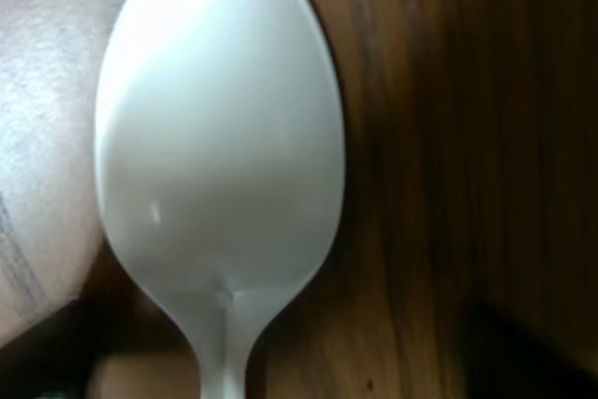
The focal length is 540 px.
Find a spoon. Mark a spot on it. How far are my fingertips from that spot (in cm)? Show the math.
Where the fingertips would meet: at (266, 328), depth ≈ 9.5 cm
Spoon: at (221, 118), depth ≈ 7.9 cm
Forward = object depth − fingertip depth = 7.9 − 9.5 = -1.6 cm
Right of the fingertips ≈ -0.6 cm
Down from the fingertips ≈ -3.7 cm
Distance = √(forward² + right² + down²) = √((-1.6)² + (-0.6)² + (-3.7)²) = 4.1 cm
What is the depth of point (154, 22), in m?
0.075
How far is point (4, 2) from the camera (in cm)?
7.6
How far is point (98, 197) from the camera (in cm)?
8.6
